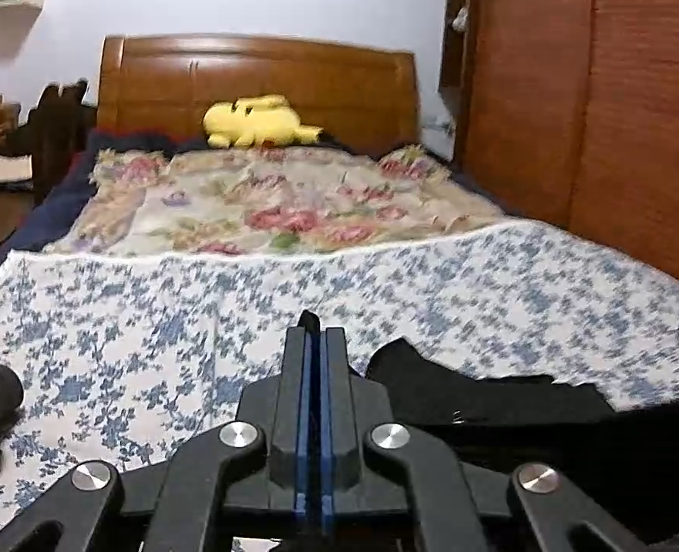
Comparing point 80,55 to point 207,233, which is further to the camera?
point 80,55

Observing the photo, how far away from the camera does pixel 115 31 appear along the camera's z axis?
176.5 centimetres

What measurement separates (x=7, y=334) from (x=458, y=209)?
3.982ft

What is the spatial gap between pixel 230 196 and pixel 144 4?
114.2 cm

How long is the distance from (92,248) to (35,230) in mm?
206

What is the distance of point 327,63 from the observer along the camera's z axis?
2.02 meters

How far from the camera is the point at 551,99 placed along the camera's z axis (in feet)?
4.54

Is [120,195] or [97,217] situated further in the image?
[120,195]

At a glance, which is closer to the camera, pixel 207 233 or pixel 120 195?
pixel 207 233

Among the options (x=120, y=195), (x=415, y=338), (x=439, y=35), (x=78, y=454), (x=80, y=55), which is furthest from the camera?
(x=439, y=35)

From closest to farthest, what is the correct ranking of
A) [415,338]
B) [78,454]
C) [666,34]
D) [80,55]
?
1. [78,454]
2. [415,338]
3. [666,34]
4. [80,55]

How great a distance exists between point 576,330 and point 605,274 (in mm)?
238

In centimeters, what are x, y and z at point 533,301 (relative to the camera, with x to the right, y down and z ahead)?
(37.2, 5.4, 86.4)

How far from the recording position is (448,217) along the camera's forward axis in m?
1.32

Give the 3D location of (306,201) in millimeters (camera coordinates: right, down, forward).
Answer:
(-100, -225, 1437)

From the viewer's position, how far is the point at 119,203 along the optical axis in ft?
4.01

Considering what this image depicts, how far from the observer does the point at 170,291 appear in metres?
0.81

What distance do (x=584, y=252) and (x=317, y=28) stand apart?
162.4 cm

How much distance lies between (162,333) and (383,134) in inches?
67.52

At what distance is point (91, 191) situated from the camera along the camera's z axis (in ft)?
4.24

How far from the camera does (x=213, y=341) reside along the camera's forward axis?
2.209 ft

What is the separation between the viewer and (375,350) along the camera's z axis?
696 millimetres

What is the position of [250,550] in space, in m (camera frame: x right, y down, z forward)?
(-0.073, 0.240, 0.361)
